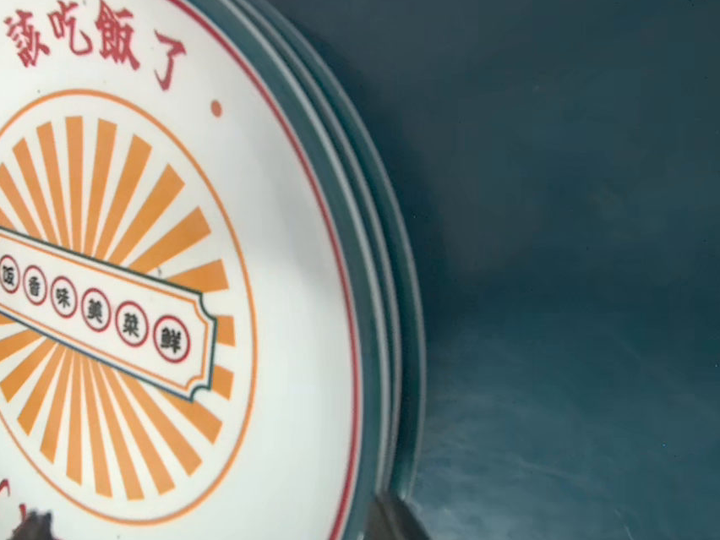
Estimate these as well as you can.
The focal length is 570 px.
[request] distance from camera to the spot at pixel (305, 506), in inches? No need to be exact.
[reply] 5
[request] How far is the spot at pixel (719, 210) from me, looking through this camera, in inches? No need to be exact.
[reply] 5
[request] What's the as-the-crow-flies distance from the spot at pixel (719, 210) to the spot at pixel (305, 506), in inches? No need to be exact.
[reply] 4
